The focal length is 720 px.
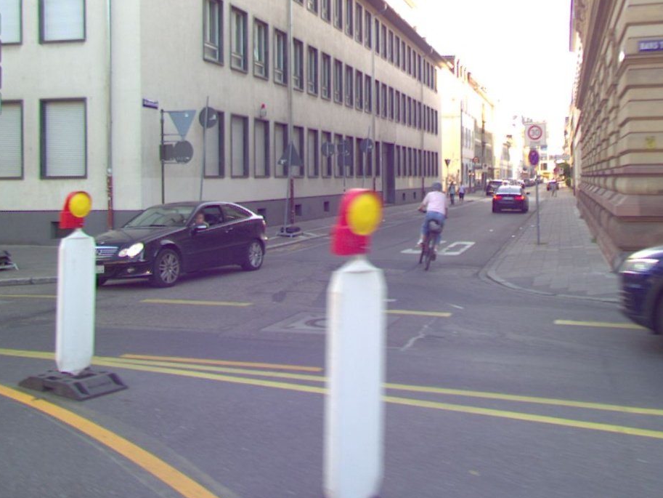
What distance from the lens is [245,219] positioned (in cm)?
1435

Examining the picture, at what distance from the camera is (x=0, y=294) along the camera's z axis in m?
11.0

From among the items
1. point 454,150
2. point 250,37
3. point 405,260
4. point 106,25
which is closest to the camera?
point 405,260

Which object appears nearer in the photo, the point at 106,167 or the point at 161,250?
the point at 161,250

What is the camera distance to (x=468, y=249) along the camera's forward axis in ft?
57.4

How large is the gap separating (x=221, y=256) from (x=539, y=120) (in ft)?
31.2

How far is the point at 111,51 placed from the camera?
60.6ft

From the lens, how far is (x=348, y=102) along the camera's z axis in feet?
119

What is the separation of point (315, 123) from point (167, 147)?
43.8 ft

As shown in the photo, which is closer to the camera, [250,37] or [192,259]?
[192,259]

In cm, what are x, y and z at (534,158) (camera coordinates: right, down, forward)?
(529, -227, 1847)

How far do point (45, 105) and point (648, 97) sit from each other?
14.9 meters

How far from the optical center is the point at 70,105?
19035 millimetres

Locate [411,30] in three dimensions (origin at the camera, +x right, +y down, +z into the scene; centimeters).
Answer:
(536, -1421, 4737)

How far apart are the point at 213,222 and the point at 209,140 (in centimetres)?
912

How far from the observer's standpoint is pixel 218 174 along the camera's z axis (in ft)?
75.4

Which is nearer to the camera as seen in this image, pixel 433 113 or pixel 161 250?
pixel 161 250

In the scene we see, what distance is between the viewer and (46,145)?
19277mm

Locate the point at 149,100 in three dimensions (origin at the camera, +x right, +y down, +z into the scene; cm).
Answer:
(-472, -376, 1879)

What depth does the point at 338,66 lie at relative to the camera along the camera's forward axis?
1360 inches

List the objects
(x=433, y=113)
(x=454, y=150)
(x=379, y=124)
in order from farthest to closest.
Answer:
1. (x=454, y=150)
2. (x=433, y=113)
3. (x=379, y=124)

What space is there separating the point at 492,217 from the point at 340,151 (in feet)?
26.4

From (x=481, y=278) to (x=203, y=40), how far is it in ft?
43.2
